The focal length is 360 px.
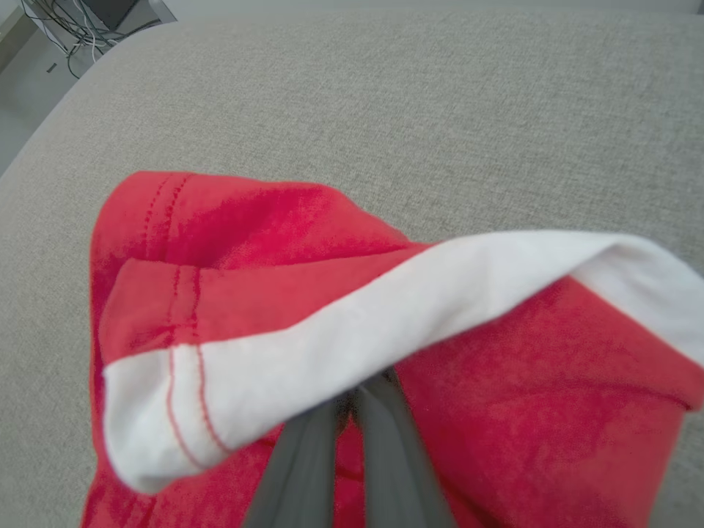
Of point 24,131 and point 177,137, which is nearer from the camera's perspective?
point 177,137

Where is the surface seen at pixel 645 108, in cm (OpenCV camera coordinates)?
(13.5, -7.2, 16.4)

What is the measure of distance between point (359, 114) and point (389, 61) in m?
0.049

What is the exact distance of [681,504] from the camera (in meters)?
0.098

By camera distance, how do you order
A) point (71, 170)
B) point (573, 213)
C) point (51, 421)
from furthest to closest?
point (71, 170)
point (51, 421)
point (573, 213)

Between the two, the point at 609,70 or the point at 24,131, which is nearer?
the point at 609,70

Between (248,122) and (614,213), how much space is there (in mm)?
223

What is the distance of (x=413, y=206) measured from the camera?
0.173 metres

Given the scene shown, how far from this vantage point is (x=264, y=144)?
23.5 centimetres

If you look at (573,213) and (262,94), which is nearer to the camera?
(573,213)

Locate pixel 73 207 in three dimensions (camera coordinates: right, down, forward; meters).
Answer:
(-0.217, -0.044, 0.272)

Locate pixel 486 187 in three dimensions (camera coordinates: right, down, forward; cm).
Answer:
(6.2, -3.5, 16.6)

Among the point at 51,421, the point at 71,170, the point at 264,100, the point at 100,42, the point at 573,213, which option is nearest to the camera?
the point at 573,213

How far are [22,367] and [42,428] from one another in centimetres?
5.0

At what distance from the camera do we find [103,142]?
0.311 metres

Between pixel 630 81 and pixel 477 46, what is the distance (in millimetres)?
85

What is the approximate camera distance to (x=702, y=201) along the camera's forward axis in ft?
0.449

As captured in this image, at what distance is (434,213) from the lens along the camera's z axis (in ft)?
0.549

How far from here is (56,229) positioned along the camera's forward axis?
265 millimetres

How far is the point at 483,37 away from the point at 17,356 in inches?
13.58

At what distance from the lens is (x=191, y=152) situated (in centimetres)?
25.9

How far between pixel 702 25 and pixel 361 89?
0.181 m

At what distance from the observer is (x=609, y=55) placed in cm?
18.4
